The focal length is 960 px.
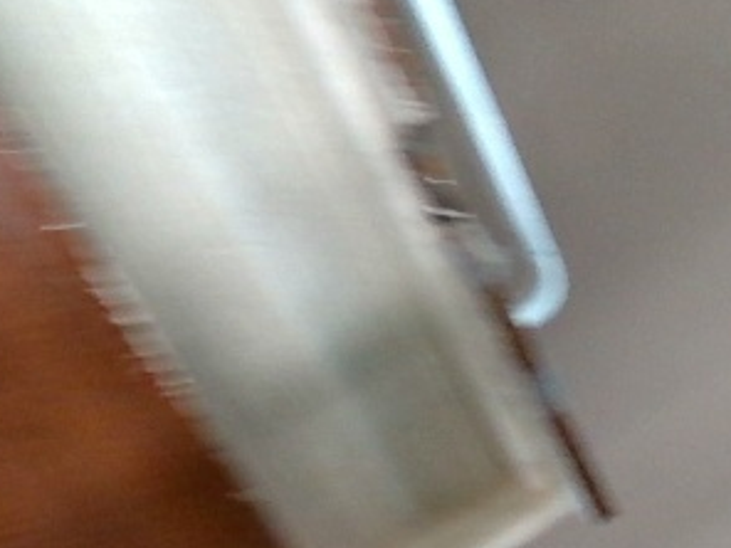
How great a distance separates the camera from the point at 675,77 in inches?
22.25

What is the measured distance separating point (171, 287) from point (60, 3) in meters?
0.112

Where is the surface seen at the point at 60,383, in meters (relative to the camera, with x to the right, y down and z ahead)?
(-0.095, 0.035, 0.301)

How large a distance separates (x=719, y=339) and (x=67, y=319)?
44.6 centimetres

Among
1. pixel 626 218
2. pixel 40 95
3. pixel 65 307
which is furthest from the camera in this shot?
pixel 626 218

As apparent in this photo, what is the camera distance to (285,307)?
15.99 inches

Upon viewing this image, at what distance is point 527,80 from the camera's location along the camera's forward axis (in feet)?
1.783

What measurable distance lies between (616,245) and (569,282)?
3.7 cm

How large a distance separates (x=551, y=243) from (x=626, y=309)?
0.223ft

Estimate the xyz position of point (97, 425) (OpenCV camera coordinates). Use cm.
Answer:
(-8.6, 4.9, 30.7)

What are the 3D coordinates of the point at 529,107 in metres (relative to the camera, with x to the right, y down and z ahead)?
(0.092, -0.092, 0.547)

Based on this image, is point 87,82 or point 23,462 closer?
point 23,462

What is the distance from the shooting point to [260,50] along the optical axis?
385 millimetres

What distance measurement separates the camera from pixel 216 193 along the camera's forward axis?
1.282ft

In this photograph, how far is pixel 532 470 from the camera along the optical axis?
0.406 metres

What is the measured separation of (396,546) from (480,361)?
10.6 cm

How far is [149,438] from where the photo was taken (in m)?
0.312

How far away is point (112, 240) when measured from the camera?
38.4 cm

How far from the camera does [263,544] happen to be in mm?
328

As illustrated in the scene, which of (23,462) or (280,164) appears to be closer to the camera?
(23,462)

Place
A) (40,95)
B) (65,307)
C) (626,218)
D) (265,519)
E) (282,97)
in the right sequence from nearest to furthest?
(65,307) → (265,519) → (40,95) → (282,97) → (626,218)

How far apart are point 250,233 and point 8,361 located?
0.126 meters

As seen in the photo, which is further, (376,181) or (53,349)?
(376,181)
